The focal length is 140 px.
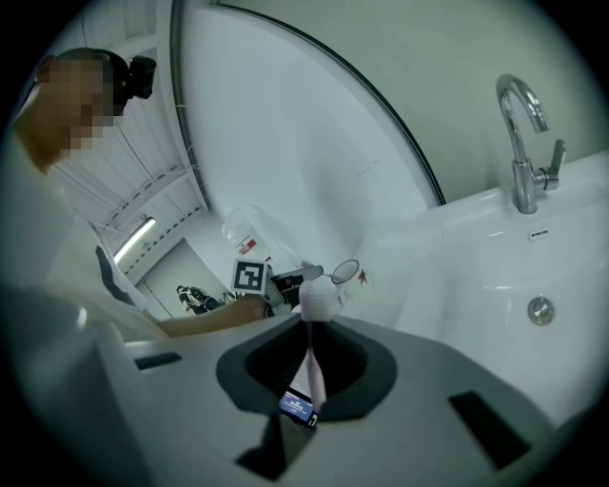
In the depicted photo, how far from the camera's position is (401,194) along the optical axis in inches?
14.50

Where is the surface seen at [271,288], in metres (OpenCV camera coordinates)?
(-0.067, 0.088, 0.262)

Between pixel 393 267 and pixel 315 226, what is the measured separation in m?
0.506

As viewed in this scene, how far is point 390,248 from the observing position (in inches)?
16.44

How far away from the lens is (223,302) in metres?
3.428

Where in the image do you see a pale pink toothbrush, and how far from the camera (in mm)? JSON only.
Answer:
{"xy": [313, 297], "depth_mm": 94}

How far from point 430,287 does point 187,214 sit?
14.768 ft

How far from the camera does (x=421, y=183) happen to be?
0.338 m

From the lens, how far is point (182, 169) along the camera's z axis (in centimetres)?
169.4

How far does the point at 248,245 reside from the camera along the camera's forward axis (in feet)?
4.011

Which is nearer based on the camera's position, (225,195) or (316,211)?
(316,211)

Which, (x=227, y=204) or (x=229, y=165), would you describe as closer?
(x=229, y=165)

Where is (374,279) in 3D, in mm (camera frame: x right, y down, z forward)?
(178, 98, 355)

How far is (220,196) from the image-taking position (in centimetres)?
196.9

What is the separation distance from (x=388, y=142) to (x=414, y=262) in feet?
1.044

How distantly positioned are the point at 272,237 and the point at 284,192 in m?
0.677

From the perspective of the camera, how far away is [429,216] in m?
0.332

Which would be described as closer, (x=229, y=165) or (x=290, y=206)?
(x=290, y=206)
